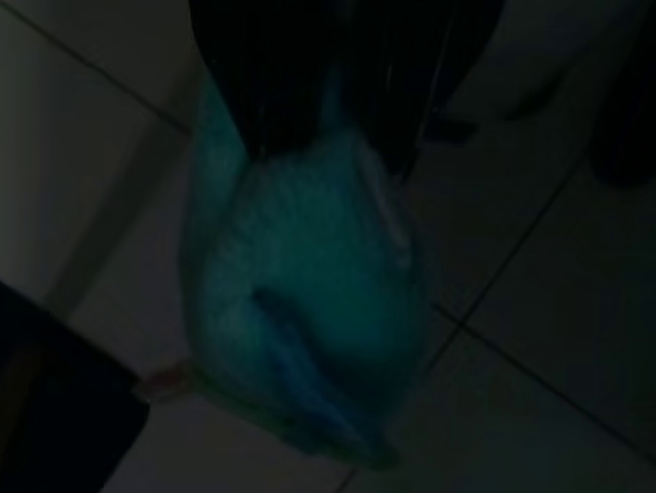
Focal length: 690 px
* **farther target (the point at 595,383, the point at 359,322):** point at 595,383
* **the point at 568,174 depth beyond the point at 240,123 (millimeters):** 571
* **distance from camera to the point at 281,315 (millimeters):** 85
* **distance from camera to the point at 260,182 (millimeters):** 86
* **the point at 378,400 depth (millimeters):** 92
